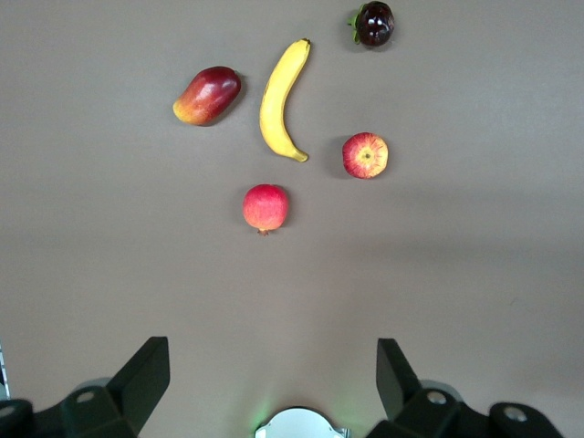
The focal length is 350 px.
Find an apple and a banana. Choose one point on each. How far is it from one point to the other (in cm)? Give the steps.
Apple: at (365, 154), depth ≈ 54.7 cm
Banana: at (278, 96), depth ≈ 56.3 cm
Offset in the image plane ≈ 16.6 cm
Depth offset = 56.3 − 54.7 = 1.6 cm
Straight-line distance = √(offset in the image plane² + depth offset²) = √(16.6² + 1.6²) = 16.7 cm
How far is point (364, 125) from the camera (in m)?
0.598
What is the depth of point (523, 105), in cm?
56.9
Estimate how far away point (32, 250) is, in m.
0.704
